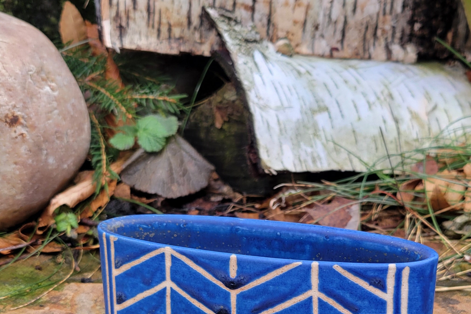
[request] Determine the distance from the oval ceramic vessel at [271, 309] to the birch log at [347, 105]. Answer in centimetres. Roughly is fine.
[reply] roughly 31 centimeters
